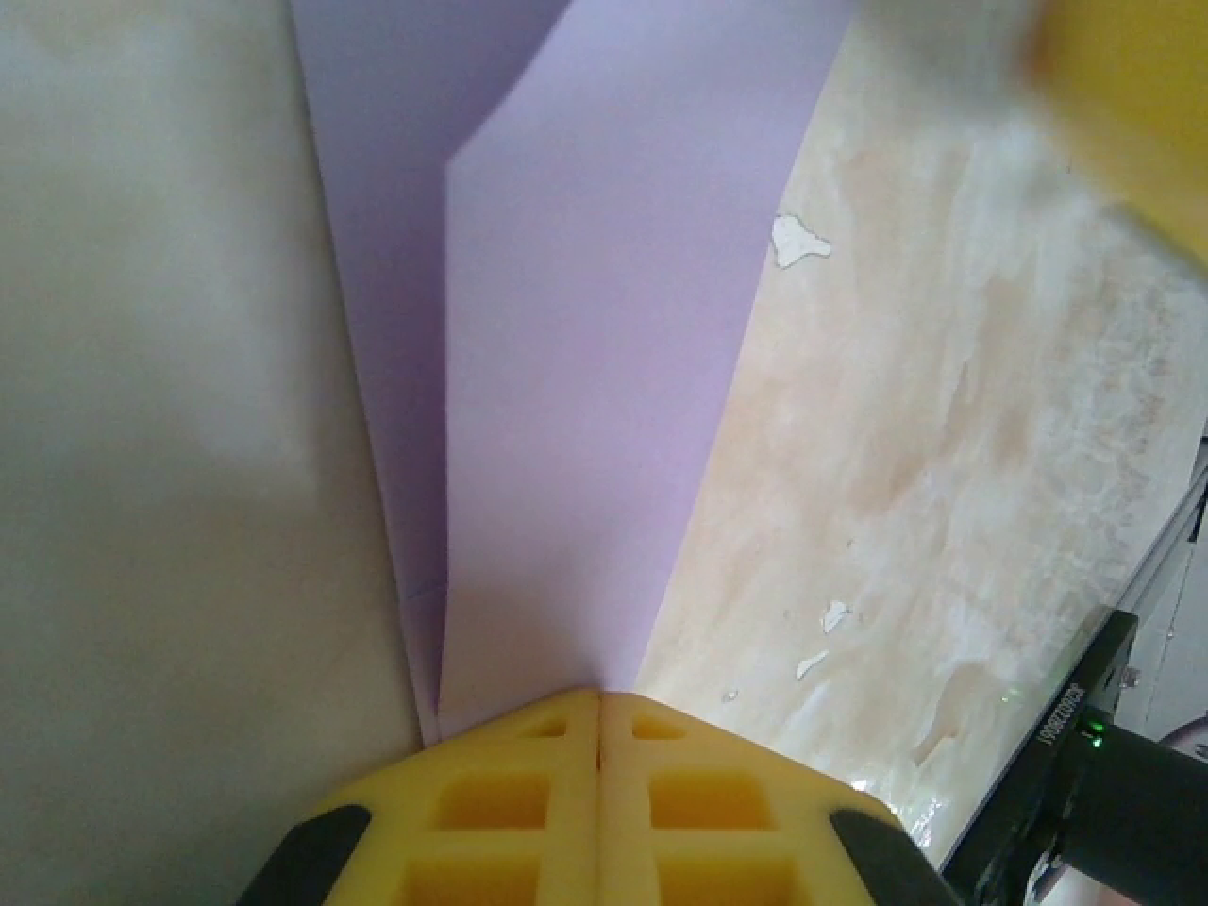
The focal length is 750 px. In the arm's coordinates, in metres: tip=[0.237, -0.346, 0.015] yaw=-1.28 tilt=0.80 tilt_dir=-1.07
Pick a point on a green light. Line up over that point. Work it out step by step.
Green light: pixel (1091, 737)
Going straight down, the gripper lands at: (586, 722)
Gap right in the image ≈ 0.270 m
Gap up in the image ≈ -0.139 m
Image right, in the arm's axes = (cos(yaw), sin(yaw)) = (cos(-1.28), sin(-1.28)) = (0.287, -0.958)
Image up, in the arm's axes = (-sin(yaw), cos(yaw)) = (0.958, 0.287)
Move = gap right × image right + gap up × image up = 0.270 × (0.287, -0.958) + (-0.139) × (0.958, 0.287) = (-0.056, -0.299) m
Target = tip + move = (0.237, -0.346) + (-0.056, -0.299) = (0.181, -0.645) m
Distance to move = √((-0.056)² + (-0.299)²) = 0.304 m
Lined up already (within 0.02 m)? 0.304 ≥ 0.02, so no
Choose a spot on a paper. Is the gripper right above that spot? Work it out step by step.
Paper: pixel (567, 378)
Going straight down, the gripper lands at: (586, 722)
Gap right in the image ≈ -0.003 m
Gap up in the image ≈ 0.045 m
Image right, in the arm's axes = (cos(yaw), sin(yaw)) = (cos(-1.28), sin(-1.28)) = (0.287, -0.958)
Image up, in the arm's axes = (-sin(yaw), cos(yaw)) = (0.958, 0.287)
Move = gap right × image right + gap up × image up = -0.003 × (0.287, -0.958) + 0.045 × (0.958, 0.287) = (0.042, 0.016) m
Target = tip + move = (0.237, -0.346) + (0.042, 0.016) = (0.279, -0.330) m
Distance to move = √(0.042² + 0.016²) = 0.045 m
Lined up (within 0.02 m)? 0.045 ≥ 0.02, so no
